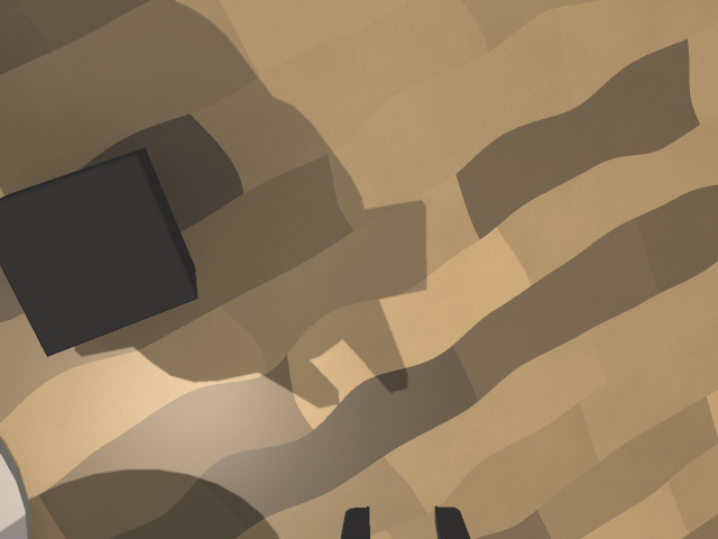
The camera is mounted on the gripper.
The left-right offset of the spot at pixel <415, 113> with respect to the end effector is 0.2 inches to the right.
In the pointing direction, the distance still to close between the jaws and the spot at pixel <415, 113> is 1.9 inches.
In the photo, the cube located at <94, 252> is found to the left of the gripper.
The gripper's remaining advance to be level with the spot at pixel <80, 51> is 1.2 inches.
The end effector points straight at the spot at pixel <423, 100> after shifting 0.3 inches to the right and 3.5 inches up.
